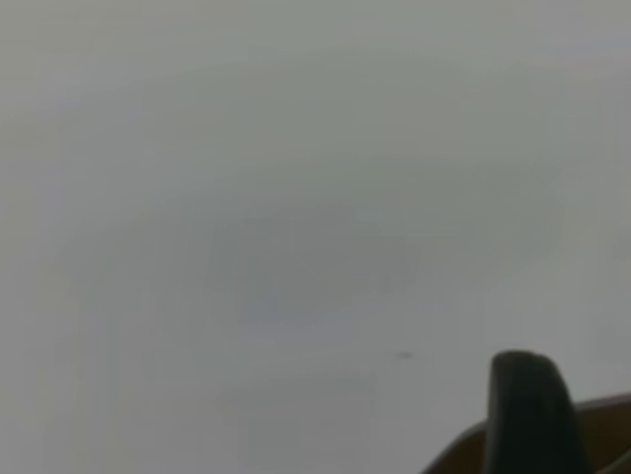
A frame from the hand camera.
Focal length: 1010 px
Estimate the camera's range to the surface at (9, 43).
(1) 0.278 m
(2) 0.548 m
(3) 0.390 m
2
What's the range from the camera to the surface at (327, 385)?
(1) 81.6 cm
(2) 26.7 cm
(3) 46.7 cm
3
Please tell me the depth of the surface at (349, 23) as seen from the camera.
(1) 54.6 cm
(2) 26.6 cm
1
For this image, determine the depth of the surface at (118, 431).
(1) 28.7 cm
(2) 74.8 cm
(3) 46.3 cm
3
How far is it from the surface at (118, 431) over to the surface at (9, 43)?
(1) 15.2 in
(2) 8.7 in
2
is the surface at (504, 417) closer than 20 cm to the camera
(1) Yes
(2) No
1
